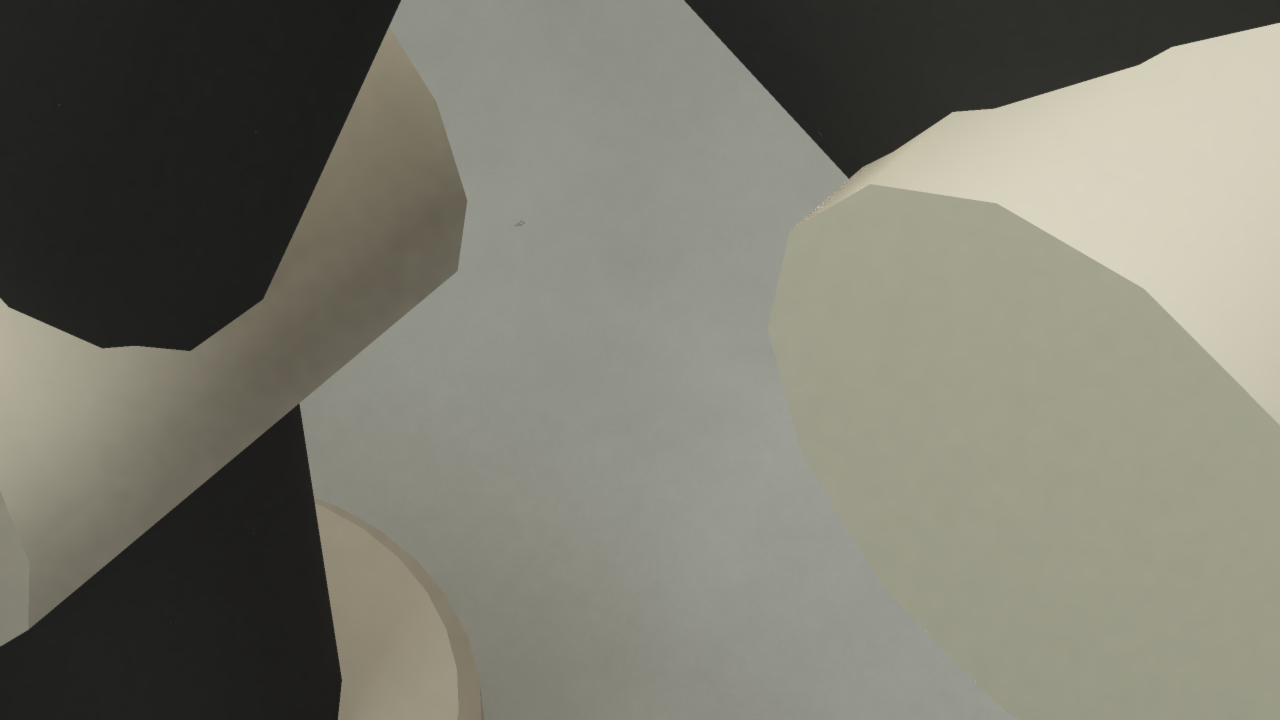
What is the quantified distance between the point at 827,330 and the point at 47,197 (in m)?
0.190

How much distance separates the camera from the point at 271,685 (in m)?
0.927

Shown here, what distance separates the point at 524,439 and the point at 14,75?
312mm

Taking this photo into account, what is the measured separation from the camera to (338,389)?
1.071 m

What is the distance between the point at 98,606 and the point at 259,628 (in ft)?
0.117

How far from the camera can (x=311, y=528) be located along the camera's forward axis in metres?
0.931

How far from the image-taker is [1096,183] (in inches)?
23.22

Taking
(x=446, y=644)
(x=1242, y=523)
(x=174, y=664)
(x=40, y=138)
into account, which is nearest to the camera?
(x=1242, y=523)

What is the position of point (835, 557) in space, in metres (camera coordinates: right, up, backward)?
(0.039, -0.040, -1.034)

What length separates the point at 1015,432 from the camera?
61.6cm

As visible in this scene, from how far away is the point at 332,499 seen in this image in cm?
105.1

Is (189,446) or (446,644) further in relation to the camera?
(446,644)

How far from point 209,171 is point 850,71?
182 mm

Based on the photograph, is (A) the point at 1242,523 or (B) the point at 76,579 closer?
(A) the point at 1242,523

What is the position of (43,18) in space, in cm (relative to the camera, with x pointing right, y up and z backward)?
(-8.6, 4.9, -74.3)

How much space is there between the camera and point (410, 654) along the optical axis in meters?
0.978

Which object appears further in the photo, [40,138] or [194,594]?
[194,594]

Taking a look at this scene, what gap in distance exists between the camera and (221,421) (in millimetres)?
853

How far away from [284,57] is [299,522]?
0.609 feet

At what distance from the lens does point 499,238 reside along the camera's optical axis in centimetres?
109.7

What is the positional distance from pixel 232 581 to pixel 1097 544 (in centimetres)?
31.0

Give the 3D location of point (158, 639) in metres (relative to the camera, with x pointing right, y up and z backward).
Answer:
(-0.084, -0.049, -0.900)

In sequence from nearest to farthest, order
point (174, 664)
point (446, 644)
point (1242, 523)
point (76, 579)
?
1. point (1242, 523)
2. point (76, 579)
3. point (174, 664)
4. point (446, 644)
